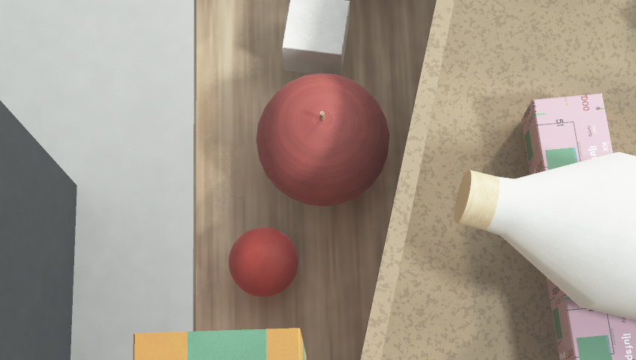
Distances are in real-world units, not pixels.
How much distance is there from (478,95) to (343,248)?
137mm

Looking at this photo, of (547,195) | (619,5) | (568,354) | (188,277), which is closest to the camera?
(547,195)

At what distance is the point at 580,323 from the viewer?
570 mm

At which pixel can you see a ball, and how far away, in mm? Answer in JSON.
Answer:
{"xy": [263, 262], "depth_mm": 582}

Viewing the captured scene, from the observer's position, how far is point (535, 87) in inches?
25.70

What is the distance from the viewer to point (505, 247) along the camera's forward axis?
24.50 inches

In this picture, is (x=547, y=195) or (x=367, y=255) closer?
(x=547, y=195)

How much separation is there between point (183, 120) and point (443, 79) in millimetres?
1020

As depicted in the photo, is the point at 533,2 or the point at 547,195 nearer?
the point at 547,195

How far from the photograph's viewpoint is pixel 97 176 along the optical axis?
63.09 inches

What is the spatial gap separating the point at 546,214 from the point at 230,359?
19.4cm

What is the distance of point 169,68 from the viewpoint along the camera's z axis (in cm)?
165.4

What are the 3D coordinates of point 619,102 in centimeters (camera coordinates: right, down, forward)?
(19.9, -5.1, 64.9)

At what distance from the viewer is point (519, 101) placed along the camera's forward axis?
65.0cm

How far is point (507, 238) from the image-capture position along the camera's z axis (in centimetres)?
53.4

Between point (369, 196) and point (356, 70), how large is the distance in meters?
0.089

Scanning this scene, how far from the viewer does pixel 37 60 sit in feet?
5.453

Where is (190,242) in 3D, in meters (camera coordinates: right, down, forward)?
(-0.204, 0.100, 1.569)
